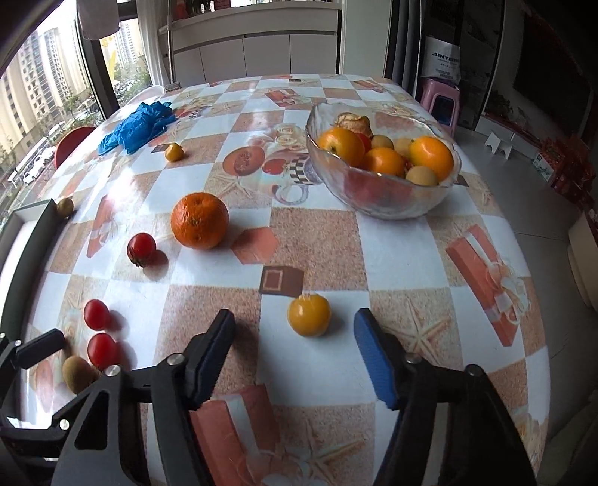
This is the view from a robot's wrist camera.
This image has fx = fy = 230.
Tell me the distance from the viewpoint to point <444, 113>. It's 43in away.
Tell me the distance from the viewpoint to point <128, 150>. It's 9in away.
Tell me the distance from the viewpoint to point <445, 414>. It's 3in away.
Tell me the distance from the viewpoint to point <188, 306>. It's 5in away.
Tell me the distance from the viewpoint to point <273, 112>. It's 11in away.
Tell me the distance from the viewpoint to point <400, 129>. It's 7in away.
